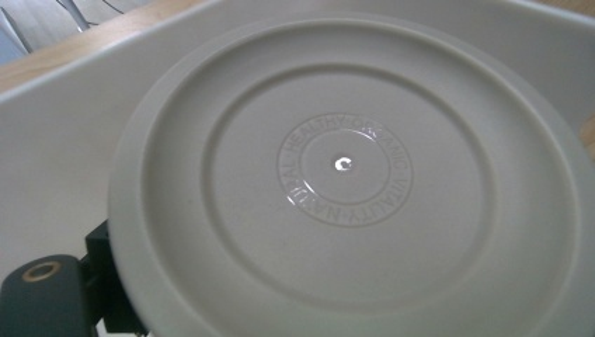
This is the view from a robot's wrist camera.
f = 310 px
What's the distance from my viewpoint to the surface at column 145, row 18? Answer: approx. 12.2 inches
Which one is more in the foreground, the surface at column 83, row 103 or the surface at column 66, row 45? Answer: the surface at column 83, row 103
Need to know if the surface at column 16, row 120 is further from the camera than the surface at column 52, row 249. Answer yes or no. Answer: no
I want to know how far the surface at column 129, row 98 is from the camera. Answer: approx. 4.6 inches
